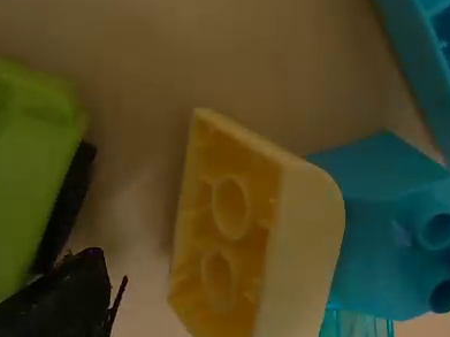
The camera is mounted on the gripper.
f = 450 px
Q1. Looking from the camera, should the label 'the teal block at pixel (396, 228) is on the right of the yellow sloped block at pixel (258, 257)' be rejected?
A1. no

Q2. After rotating the image a quarter turn to the left, would the teal block at pixel (396, 228) sit below or above the yellow sloped block at pixel (258, 257)?
A2. above

